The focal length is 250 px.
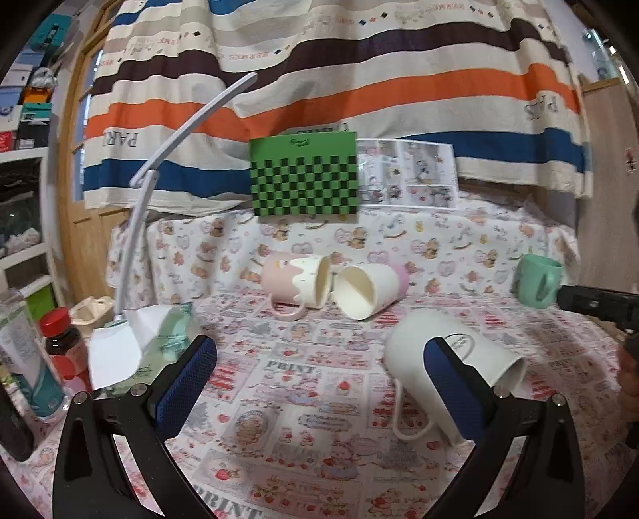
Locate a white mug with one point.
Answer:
[414,346]

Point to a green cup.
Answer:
[536, 286]

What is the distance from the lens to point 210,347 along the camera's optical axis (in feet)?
0.317

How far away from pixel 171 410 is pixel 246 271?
0.389 metres

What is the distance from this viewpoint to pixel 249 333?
12.27 inches

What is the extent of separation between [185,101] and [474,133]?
588mm

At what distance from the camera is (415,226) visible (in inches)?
15.13

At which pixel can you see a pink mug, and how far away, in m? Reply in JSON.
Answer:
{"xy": [295, 283], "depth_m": 0.347}

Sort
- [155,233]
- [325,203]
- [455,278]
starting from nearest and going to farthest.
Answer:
[325,203] → [455,278] → [155,233]

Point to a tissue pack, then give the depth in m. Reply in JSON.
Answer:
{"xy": [159, 339], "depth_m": 0.188}

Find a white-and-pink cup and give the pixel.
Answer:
(369,289)

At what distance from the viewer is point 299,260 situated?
0.359 m

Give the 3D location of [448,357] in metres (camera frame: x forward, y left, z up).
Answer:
(0.083, -0.052, -0.036)

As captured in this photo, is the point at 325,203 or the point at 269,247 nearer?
the point at 325,203

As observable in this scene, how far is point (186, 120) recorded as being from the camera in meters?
0.364

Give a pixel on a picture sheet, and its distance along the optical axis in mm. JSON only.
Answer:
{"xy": [407, 171], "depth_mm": 460}

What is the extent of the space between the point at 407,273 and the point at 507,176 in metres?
0.310

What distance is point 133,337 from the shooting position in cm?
15.9

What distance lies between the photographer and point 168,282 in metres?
0.469

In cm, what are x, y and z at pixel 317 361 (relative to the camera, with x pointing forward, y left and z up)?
(25.6, 0.1, -10.4)

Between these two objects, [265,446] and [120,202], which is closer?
[265,446]

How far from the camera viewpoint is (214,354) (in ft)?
0.328

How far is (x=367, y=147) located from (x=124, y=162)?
0.542 meters
